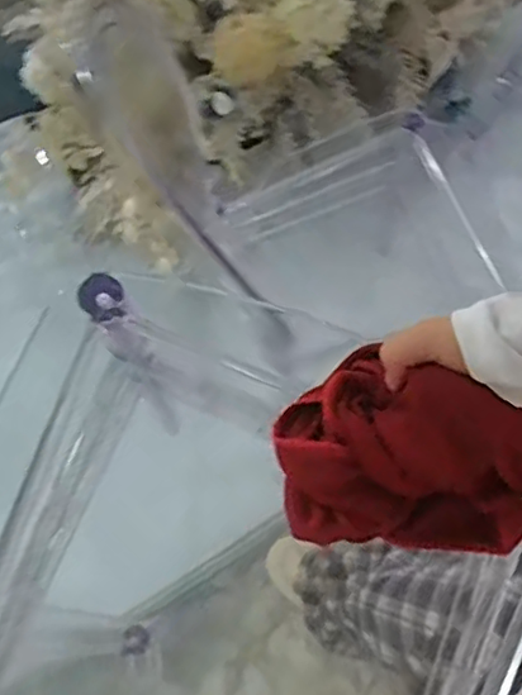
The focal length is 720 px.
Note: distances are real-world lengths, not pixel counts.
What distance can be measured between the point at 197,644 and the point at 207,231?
783 millimetres

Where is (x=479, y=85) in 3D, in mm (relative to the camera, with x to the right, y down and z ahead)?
(481, -577, 1525)

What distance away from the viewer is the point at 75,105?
4.569ft

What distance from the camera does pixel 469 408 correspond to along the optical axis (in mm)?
371

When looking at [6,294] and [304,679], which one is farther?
[6,294]

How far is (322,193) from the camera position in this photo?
52.22 inches

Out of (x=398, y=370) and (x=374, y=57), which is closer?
(x=398, y=370)

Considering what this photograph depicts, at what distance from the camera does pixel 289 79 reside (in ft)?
4.613

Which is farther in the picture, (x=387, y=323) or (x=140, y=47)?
(x=387, y=323)

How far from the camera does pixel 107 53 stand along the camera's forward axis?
1.310 meters

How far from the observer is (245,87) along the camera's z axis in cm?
140.1

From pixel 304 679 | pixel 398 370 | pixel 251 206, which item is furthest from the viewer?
pixel 251 206

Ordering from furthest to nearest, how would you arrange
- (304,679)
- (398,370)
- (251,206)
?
(251,206)
(304,679)
(398,370)

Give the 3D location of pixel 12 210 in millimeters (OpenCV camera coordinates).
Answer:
(-639, -355, 1858)

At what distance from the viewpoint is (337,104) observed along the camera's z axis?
149.1 centimetres

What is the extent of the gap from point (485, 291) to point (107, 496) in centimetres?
80.7

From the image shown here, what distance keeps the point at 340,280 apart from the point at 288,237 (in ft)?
0.468

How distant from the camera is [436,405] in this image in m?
0.377

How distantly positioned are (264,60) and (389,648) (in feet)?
3.468

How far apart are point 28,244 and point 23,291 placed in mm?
101

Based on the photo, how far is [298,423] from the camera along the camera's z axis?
1.366 feet

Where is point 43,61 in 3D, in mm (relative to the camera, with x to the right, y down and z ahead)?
(-415, -550, 1366)

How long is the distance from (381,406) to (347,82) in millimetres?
1215
